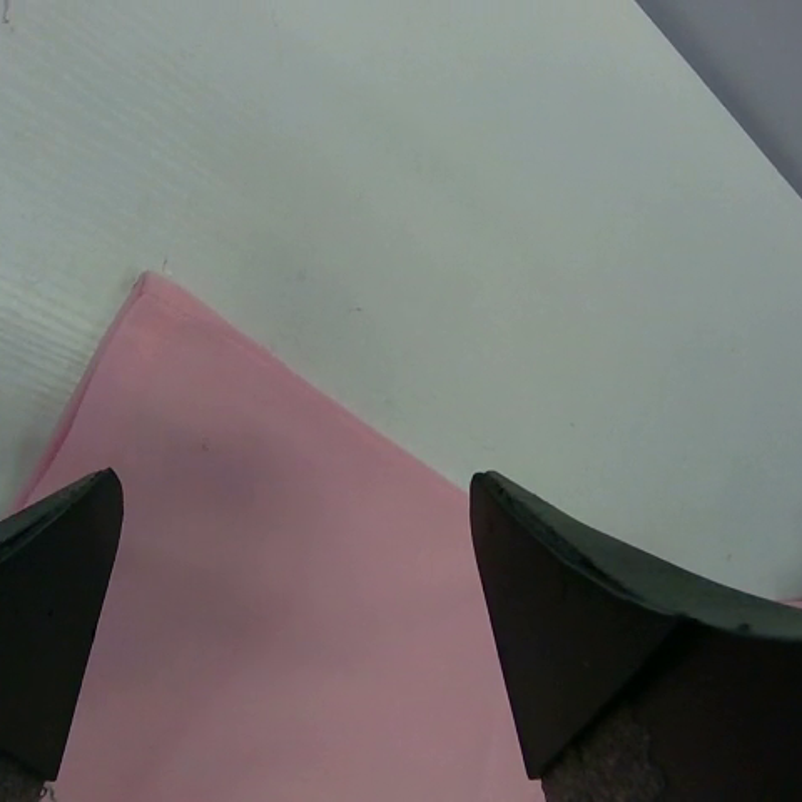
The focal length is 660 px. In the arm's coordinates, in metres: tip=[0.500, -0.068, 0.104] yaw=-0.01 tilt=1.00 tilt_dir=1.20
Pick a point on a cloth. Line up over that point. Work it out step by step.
Cloth: at (294, 647)
Going straight down, the gripper lands at: (187, 456)
Gap right in the image ≈ 0.043 m
Gap up in the image ≈ -0.072 m
Image right, in the arm's axes = (cos(yaw), sin(yaw)) = (cos(-0.01), sin(-0.01)) = (1.000, -0.010)
Image up, in the arm's axes = (-sin(yaw), cos(yaw)) = (0.010, 1.000)
Move = gap right × image right + gap up × image up = 0.043 × (1.000, -0.010) + (-0.072) × (0.010, 1.000) = (0.042, -0.072) m
New position = tip + move = (0.500, -0.068) + (0.042, -0.072) = (0.542, -0.140) m
Length of the move = √(0.042² + (-0.072)²) = 0.083 m
Lined up already (within 0.02 m)? 0.083 ≥ 0.02, so no
